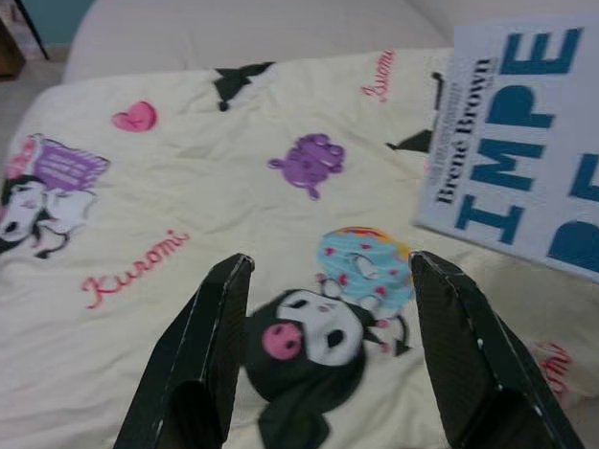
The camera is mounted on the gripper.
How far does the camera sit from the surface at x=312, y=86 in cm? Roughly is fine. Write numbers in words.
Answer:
sixty-eight centimetres
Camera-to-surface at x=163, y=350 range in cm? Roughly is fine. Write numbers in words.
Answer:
seven centimetres
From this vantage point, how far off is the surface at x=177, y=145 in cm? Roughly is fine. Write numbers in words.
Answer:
sixty centimetres
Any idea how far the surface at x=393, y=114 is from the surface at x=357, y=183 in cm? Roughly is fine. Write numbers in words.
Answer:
seventeen centimetres
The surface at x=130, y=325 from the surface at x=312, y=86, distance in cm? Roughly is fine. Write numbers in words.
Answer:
forty-eight centimetres
